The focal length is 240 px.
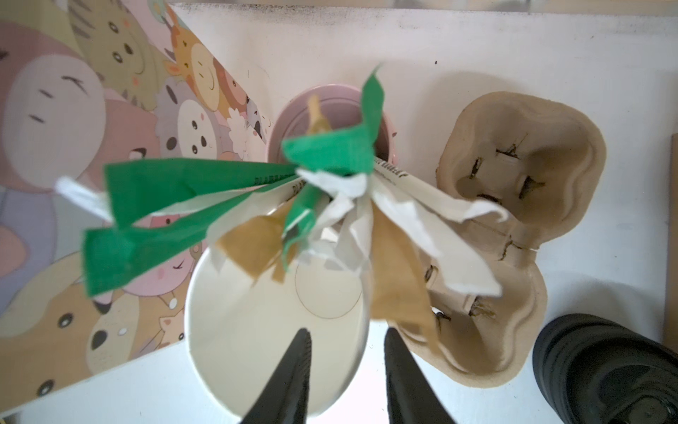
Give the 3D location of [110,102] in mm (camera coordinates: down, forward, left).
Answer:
(-43, 105, 104)

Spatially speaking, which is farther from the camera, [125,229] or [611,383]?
[611,383]

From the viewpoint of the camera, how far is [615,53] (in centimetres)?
25.2

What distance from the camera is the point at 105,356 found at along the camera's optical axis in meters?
0.104

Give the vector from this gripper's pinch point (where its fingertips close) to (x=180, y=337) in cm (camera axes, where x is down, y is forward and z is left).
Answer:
(2.3, 4.8, 9.9)

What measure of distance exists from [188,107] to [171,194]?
0.380 feet

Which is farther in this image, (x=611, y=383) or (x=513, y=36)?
(x=513, y=36)

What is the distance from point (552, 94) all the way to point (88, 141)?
37.4 centimetres

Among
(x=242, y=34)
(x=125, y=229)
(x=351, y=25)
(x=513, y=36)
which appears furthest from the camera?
(x=242, y=34)

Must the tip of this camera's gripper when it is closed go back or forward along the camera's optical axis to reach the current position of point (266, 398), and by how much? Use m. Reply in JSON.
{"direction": "back", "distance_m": 0.035}

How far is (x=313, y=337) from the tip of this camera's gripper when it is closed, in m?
0.097

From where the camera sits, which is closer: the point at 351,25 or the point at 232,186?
the point at 232,186

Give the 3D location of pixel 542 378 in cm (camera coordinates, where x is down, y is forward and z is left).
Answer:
(13.7, 20.1, -16.6)

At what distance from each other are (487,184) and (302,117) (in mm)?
181

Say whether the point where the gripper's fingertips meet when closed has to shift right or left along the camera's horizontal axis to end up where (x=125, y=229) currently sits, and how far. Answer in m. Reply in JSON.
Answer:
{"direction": "left", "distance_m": 0.052}

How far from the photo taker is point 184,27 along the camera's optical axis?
17.0 centimetres

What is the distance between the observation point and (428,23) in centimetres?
29.8

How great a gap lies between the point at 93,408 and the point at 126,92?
0.390 meters

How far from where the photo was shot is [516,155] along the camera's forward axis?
0.224 meters

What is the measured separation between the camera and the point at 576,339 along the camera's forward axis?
185 millimetres

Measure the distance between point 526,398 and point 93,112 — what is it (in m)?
0.352

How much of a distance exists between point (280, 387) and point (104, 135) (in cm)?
12.0

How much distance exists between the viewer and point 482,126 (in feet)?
0.713

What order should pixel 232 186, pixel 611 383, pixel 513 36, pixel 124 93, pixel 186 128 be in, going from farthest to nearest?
pixel 513 36 → pixel 611 383 → pixel 186 128 → pixel 124 93 → pixel 232 186

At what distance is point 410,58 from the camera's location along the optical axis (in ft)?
0.962

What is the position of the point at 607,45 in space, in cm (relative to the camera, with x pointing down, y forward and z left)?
(-16.3, 25.5, -28.1)

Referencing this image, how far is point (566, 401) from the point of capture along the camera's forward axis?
0.584 feet
